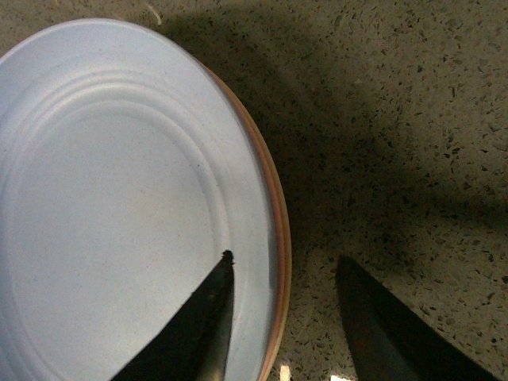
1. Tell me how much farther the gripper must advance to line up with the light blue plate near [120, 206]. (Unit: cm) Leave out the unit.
6.3
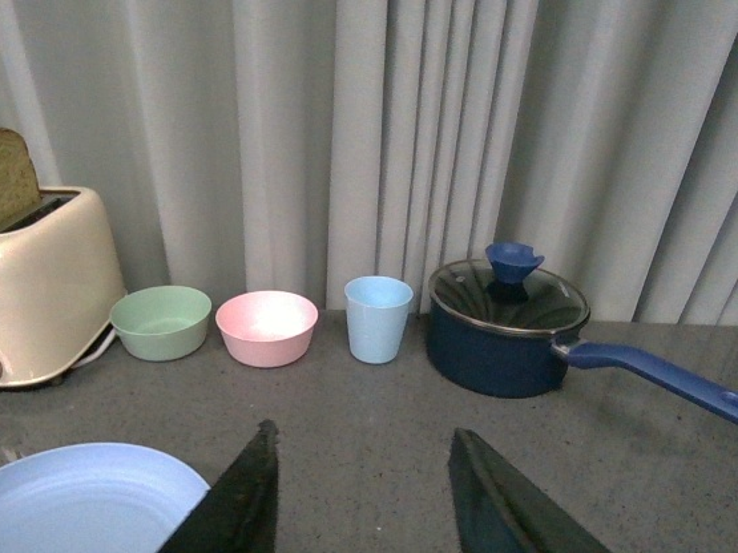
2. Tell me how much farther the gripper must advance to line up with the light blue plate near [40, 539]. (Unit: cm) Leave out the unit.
17.9
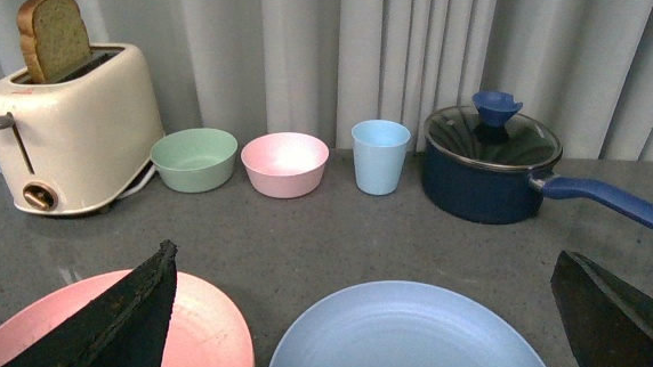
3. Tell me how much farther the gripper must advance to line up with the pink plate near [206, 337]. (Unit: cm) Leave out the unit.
19.1
